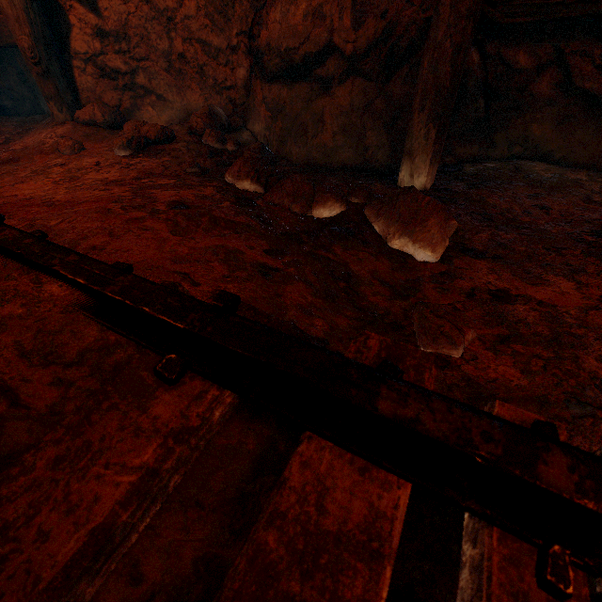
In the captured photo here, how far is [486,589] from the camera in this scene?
399 mm

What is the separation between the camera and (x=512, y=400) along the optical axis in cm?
83

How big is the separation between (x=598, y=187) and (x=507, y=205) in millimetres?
768

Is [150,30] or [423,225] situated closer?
[423,225]

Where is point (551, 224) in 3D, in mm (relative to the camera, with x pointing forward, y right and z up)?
(1562, 1300, 398)

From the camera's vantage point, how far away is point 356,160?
2359 millimetres

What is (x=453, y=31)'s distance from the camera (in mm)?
1440

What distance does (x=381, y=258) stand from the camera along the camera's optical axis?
1.39m

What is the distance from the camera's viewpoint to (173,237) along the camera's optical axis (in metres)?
1.12

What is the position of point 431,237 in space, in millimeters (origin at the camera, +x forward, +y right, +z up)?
(1307, 566, 276)

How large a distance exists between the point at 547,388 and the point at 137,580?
102 cm

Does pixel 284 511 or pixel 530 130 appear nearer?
pixel 284 511

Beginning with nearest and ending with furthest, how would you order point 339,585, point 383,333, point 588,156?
point 339,585, point 383,333, point 588,156

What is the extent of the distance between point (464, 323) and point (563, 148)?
202 centimetres

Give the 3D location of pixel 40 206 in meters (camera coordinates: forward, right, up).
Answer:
(1.39, -1.20, 0.44)

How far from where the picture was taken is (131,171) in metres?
2.16

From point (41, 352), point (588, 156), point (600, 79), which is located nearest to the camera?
point (41, 352)

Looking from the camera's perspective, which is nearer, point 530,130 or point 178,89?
point 530,130

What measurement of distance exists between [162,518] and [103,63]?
4171mm

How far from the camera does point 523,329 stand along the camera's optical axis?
3.32ft

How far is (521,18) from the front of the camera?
145 cm

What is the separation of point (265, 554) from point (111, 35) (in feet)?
14.2

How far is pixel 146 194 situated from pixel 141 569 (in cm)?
147
